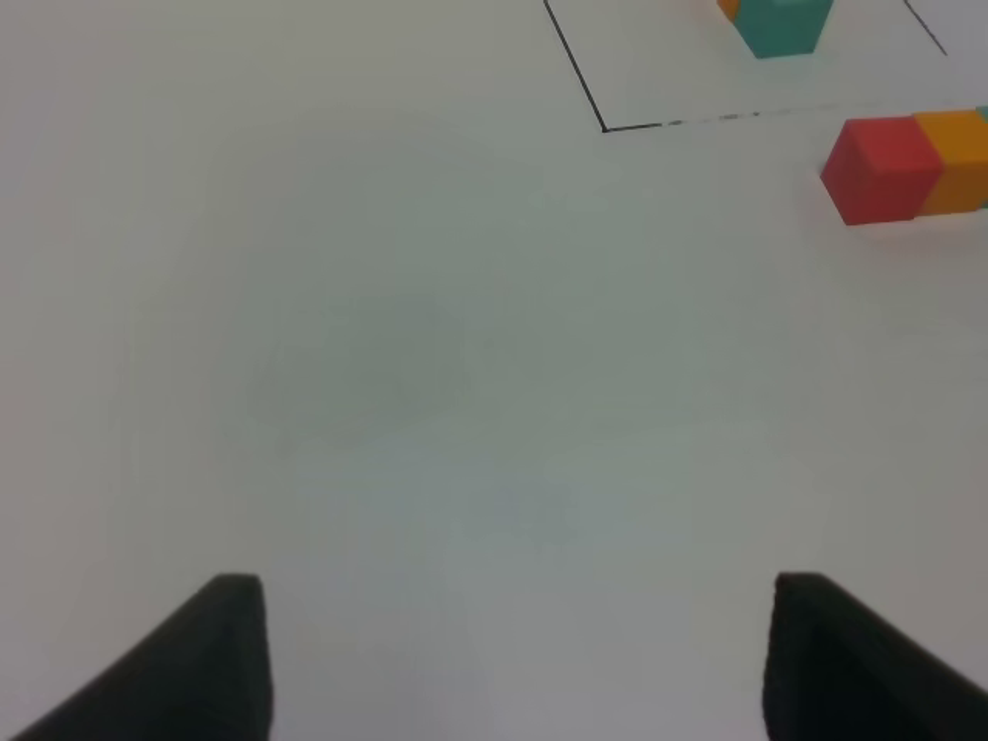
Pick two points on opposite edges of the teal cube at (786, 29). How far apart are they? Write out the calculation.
Physical size ≈ 5.1 cm
Endpoints: (737, 29), (822, 29)
Size in the image = 822 - 737 = 85 px
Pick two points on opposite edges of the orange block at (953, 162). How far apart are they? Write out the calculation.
Physical size ≈ 5.2 cm
Endpoints: (951, 111), (956, 211)
Size in the image = sqrt((956 - 951)^2 + (211 - 111)^2) = 100 px
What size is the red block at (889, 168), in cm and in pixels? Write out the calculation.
Physical size ≈ 6.1 cm
Endpoints: (821, 175), (941, 164)
Size in the image = sqrt((941 - 821)^2 + (175 - 164)^2) = 121 px
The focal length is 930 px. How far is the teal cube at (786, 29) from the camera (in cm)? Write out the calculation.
Depth = focal length * physical size / size in the image = 930 * 5.1 / 85 = 55.8 cm
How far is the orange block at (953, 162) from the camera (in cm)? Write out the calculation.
Depth = focal length * physical size / size in the image = 930 * 5.2 / 100 = 48.4 cm
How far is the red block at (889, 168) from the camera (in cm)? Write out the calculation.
Depth = focal length * physical size / size in the image = 930 * 6.1 / 121 = 46.9 cm
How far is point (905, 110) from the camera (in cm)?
55.5
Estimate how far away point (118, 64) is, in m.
0.541
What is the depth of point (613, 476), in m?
0.396
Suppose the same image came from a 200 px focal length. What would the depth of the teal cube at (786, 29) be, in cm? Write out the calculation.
Depth = focal length * physical size / size in the image = 200 * 5.1 / 85 = 12.0 cm
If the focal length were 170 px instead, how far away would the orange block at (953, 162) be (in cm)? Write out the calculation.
Depth = focal length * physical size / size in the image = 170 * 5.2 / 100 = 8.8 cm
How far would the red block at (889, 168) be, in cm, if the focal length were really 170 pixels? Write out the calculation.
Depth = focal length * physical size / size in the image = 170 * 6.1 / 121 = 8.6 cm
